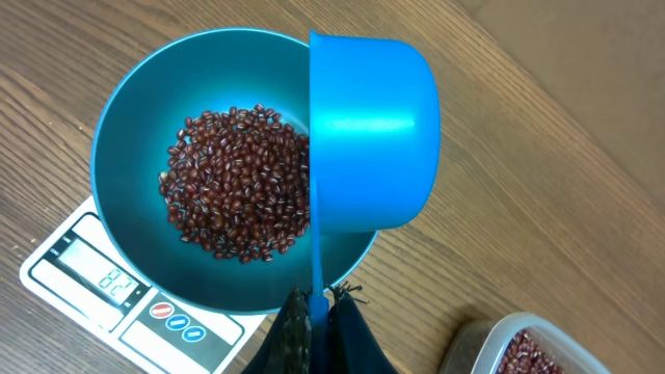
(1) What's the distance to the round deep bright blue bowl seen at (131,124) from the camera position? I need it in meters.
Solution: 0.196 meters.
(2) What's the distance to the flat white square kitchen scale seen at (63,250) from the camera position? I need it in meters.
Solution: 0.229 meters.
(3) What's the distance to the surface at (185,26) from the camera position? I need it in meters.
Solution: 0.298 meters.
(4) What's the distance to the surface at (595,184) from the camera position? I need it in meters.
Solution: 0.429 meters.
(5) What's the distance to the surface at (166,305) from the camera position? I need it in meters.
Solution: 0.242 meters.
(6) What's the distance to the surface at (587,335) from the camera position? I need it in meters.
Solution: 0.384 meters.
